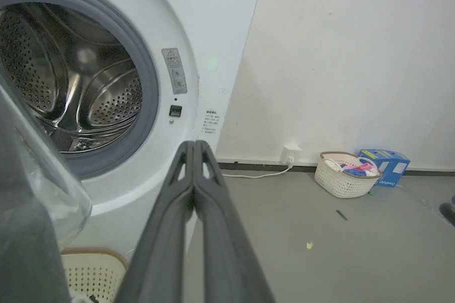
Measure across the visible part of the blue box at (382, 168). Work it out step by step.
Actual size ≈ 20.9 cm
Opposite edges: (380, 185), (385, 150)
Apparent size = √((385 - 380)² + (185 - 150)²) = 35 px
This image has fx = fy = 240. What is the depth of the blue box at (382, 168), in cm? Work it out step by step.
Depth = focal length · actual size / apparent size = 240 · 20.9 / 35 = 143.3 cm
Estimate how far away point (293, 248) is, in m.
0.859
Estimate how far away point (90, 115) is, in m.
0.775
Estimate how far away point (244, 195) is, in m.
1.080
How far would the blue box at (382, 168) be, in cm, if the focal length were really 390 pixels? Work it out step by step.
Depth = focal length · actual size / apparent size = 390 · 20.9 / 35 = 232.9 cm
